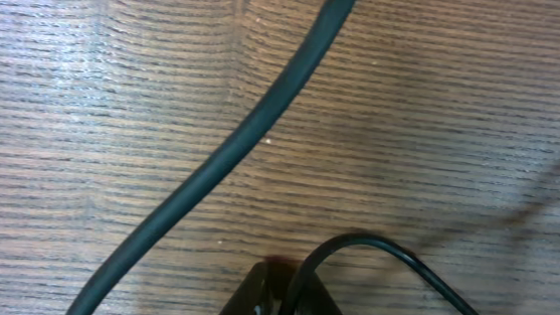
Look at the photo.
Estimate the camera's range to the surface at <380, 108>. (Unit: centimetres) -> 9.5 cm from the camera.
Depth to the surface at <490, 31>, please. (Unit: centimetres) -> 9.4 cm or so.
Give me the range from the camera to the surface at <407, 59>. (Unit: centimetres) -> Approximately 9.4 cm.
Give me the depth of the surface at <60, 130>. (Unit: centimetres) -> Approximately 9.3 cm.
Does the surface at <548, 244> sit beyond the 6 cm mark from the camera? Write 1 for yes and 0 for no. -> 1
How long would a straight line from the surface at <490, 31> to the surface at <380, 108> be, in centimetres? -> Estimated: 3.9 cm.
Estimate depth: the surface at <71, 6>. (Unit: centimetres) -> I'd say 9.0 cm.
